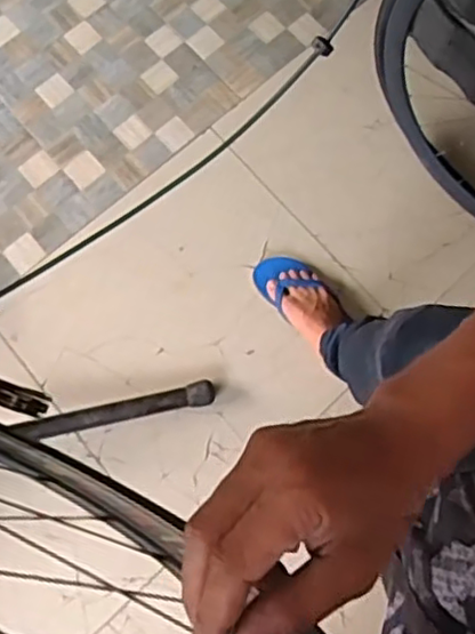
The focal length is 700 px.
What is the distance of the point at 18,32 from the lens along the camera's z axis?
1.499 metres

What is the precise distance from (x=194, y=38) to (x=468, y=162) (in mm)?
655

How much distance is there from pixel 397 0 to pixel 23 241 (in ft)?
2.861

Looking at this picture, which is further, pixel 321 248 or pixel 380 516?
pixel 321 248

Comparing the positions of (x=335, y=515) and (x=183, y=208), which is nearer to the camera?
(x=335, y=515)

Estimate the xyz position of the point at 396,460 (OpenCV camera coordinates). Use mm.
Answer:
(79, 68, 363)

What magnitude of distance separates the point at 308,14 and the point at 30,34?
63.1 cm

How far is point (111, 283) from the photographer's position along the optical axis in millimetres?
1412

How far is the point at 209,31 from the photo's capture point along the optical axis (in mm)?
1485

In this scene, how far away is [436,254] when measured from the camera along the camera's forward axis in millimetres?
1393

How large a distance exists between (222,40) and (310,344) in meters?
0.699

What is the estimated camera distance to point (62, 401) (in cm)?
137.6

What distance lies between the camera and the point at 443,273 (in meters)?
1.384

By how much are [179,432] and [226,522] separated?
1007mm

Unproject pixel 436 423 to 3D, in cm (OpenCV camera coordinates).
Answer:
(10.4, 5.2, 37.7)

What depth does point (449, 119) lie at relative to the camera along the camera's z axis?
1.290m

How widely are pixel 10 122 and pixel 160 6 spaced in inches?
16.47

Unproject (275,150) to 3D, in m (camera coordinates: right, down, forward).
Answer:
(0.081, -0.356, 1.444)

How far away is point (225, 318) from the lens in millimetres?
1406

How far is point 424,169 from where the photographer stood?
1410 mm
